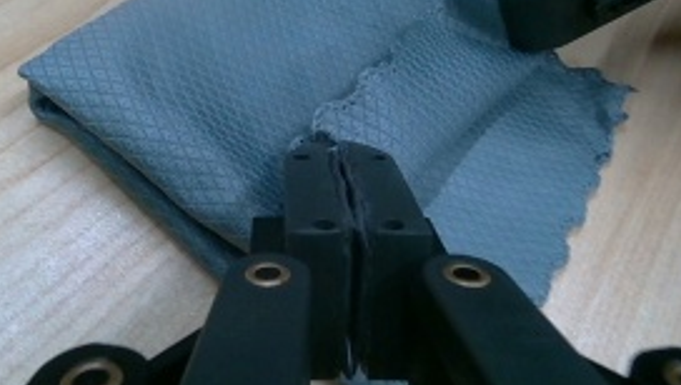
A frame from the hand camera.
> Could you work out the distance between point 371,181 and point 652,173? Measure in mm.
roughly 112 mm
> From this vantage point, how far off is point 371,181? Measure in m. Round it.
Depth: 0.09 m.
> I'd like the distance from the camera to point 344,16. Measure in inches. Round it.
That's 6 in.
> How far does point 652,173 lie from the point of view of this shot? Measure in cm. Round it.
Its depth is about 16 cm.
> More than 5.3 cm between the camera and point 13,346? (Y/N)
Y
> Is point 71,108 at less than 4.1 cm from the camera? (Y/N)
N
